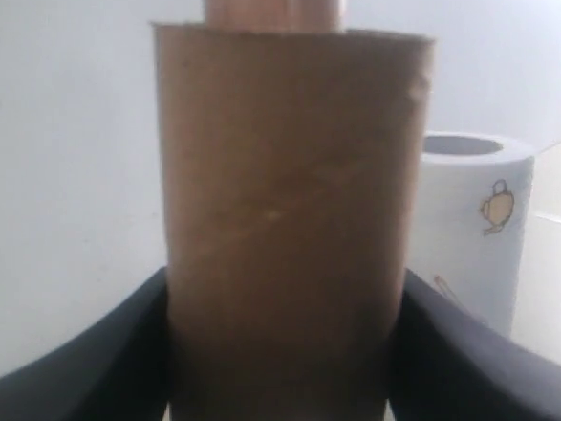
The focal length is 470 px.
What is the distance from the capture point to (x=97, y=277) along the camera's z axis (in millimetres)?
408

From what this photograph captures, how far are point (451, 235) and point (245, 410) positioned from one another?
0.170m

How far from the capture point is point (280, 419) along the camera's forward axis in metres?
0.091

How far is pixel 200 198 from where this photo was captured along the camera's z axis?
7.9cm

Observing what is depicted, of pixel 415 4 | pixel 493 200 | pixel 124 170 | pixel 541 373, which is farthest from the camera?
pixel 415 4

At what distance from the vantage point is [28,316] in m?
0.373

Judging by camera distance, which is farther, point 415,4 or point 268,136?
point 415,4

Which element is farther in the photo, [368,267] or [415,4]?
[415,4]

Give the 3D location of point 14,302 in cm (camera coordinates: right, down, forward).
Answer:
(-20.2, 7.0, 36.3)

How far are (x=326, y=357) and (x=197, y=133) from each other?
0.047m

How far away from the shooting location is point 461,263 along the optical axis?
237 mm

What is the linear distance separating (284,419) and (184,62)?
0.067m

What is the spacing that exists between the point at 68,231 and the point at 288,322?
34.0cm

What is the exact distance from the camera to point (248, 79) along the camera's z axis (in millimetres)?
70

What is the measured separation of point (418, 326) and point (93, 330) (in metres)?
0.059

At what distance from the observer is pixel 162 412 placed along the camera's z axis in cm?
9.9

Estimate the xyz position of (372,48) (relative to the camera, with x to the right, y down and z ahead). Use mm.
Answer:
(14, -25, 71)

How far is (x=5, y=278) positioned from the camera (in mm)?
353

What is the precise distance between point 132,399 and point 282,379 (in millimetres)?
26

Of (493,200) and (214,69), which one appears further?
(493,200)

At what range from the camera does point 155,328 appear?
0.300 ft

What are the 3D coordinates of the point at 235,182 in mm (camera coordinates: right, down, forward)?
(-7, -5, 76)

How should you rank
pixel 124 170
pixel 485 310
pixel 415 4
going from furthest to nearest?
pixel 415 4 > pixel 124 170 > pixel 485 310
